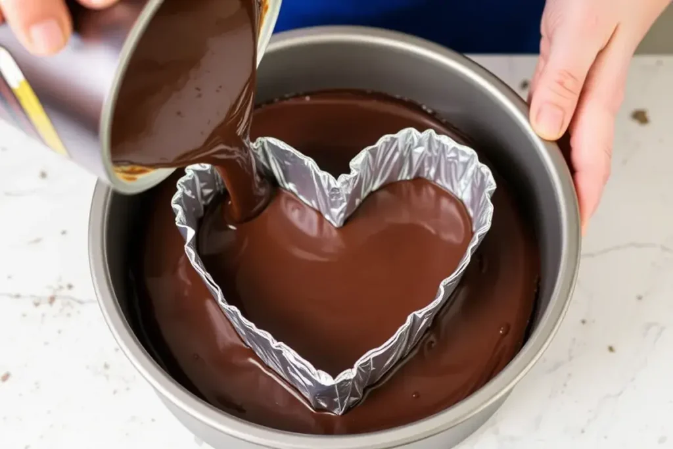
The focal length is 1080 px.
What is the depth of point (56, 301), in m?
0.561
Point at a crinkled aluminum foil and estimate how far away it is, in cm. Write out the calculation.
Pixel: (338, 209)
Edge pixels: (244, 338), (451, 139)
Size in pixels = sqrt((451 - 244)^2 + (338 - 139)^2) = 287 px
Physical size ≈ 14.0 cm
Distance from the camera = focal length * physical size / size in pixels = 1080 * 14.0 / 287 = 52.7 cm
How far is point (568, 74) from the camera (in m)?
0.510
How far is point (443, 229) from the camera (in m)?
0.540
